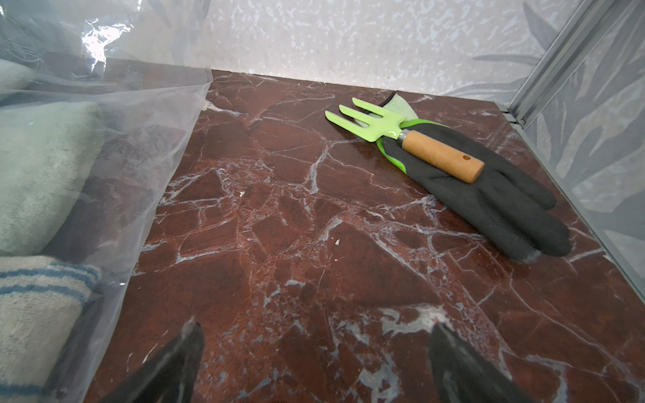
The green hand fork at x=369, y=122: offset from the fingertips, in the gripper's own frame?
Go 67 mm right, 44 mm up and 243 mm forward.
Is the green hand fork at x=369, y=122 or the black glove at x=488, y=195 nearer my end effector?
It would be the black glove.
